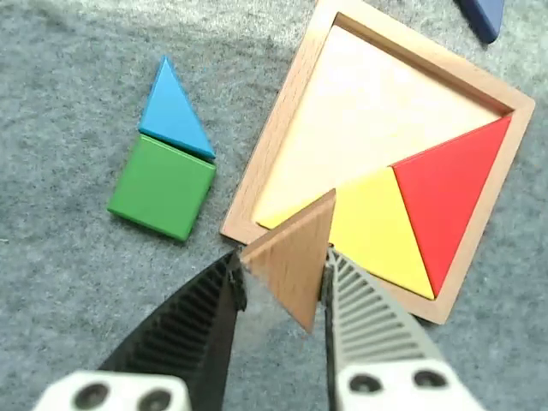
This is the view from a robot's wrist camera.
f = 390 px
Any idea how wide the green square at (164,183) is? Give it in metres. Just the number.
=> 0.034
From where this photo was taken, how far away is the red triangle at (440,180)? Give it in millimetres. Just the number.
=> 185
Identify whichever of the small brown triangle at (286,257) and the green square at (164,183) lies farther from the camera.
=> green square
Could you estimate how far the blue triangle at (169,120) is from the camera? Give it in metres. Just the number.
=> 0.163
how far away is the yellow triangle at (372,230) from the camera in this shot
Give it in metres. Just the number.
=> 0.181
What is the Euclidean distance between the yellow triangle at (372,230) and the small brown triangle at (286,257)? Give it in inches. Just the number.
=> 3.2
